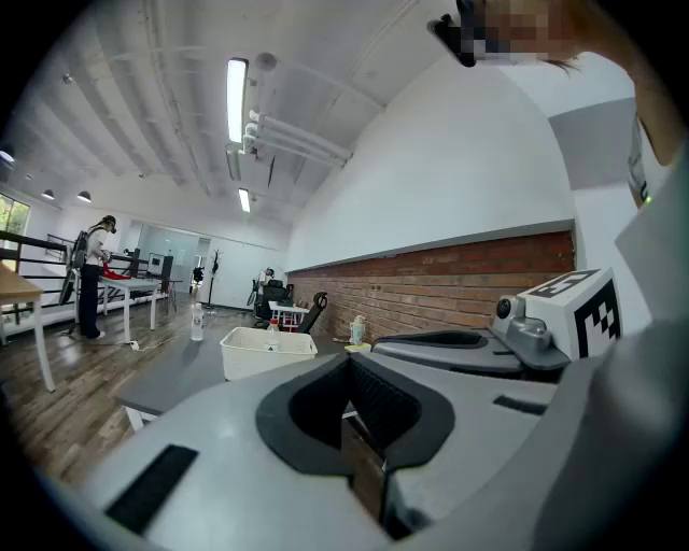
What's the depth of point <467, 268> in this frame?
About 0.66 metres from the camera.

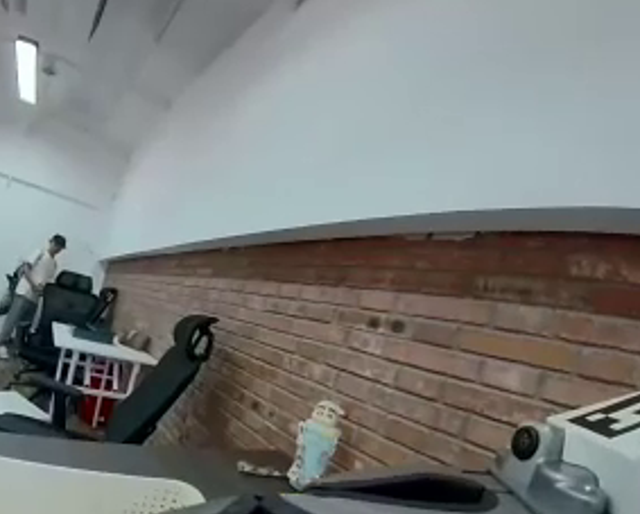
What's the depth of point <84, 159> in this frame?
About 4.10 metres from the camera.

